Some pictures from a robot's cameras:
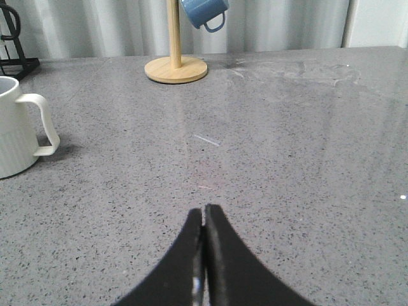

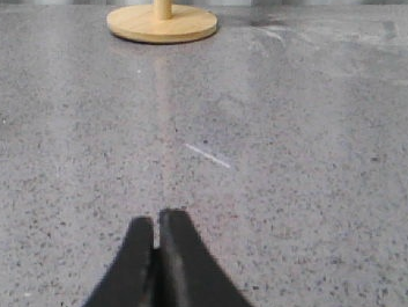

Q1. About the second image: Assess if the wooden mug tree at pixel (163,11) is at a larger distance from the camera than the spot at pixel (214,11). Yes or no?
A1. no

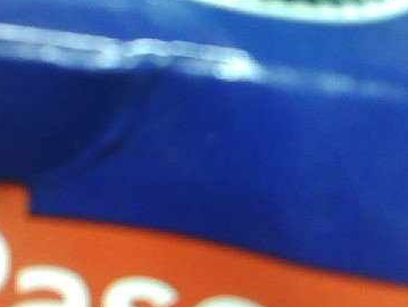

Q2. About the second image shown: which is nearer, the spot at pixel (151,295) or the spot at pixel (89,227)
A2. The spot at pixel (151,295), it seems.

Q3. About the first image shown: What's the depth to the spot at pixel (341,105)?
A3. Close to 19.3 inches.

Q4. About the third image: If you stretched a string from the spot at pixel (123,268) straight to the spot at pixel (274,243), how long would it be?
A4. Looks like 0.7 inches.

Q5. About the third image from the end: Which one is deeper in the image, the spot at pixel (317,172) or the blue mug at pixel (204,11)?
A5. It's the blue mug at pixel (204,11).

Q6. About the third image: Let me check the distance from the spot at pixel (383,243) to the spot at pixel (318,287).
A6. The distance is about 0.3 inches.

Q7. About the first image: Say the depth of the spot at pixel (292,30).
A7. I'd estimate 29.6 inches.

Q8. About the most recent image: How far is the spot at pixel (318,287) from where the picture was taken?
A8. About 2.5 inches from the camera.

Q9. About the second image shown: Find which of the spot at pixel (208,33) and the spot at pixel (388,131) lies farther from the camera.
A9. It would be the spot at pixel (208,33).

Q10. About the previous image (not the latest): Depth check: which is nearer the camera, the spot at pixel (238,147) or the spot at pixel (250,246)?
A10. It looks like the spot at pixel (250,246) is nearer.

